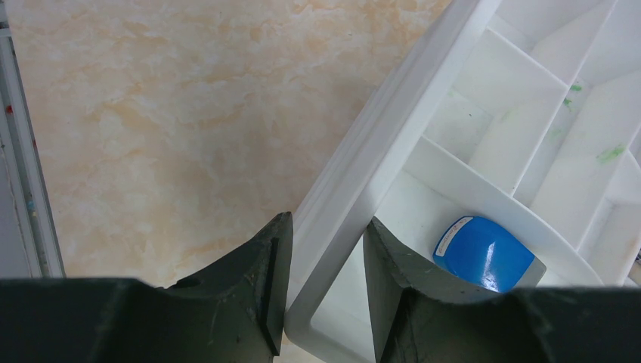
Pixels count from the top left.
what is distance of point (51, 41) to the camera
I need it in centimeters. Its depth is about 36.2cm.
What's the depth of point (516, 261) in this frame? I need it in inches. Maybe 7.3in.
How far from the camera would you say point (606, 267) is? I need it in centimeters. Estimated at 19.8cm.
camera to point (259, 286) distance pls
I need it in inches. 3.2in.
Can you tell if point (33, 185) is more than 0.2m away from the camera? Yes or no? Yes
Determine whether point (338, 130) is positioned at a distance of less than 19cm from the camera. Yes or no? No
